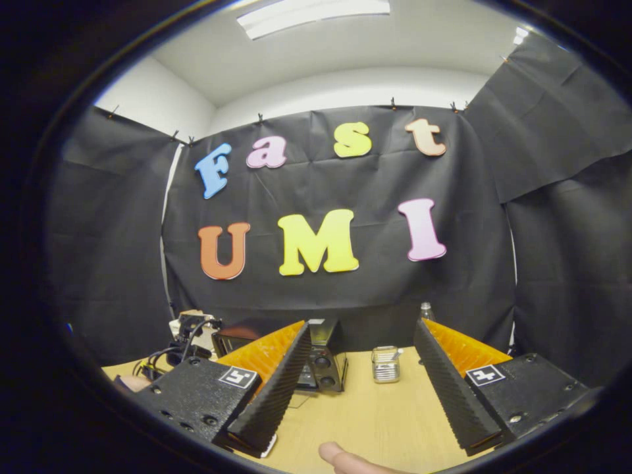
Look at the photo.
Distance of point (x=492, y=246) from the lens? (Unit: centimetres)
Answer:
The camera is 71.8 centimetres from point (x=492, y=246).
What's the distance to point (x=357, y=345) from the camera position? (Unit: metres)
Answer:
Around 0.801 metres.
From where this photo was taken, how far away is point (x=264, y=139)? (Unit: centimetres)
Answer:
112.2 centimetres or so.
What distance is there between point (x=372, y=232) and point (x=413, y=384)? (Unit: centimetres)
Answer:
Best guess: 70.5 centimetres.
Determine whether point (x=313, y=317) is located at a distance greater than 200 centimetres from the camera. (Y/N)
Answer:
N
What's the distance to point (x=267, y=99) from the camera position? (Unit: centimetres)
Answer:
Approximately 135.9 centimetres.
